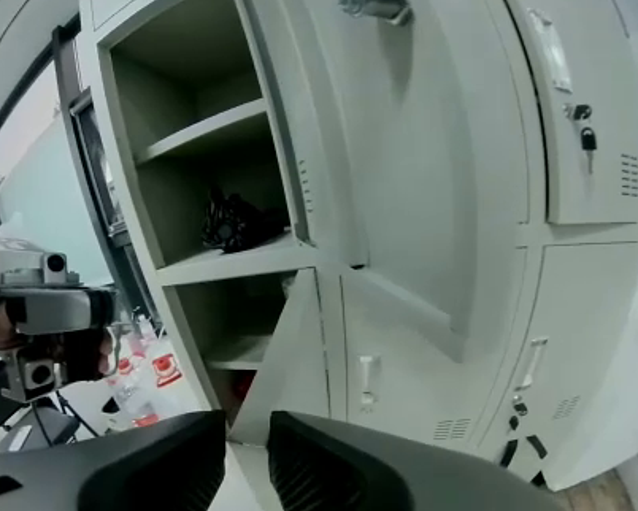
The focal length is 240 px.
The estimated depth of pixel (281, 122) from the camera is 10.7 inches.
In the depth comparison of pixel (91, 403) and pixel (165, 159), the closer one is pixel (165, 159).
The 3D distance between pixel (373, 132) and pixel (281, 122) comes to 7.1 inches.
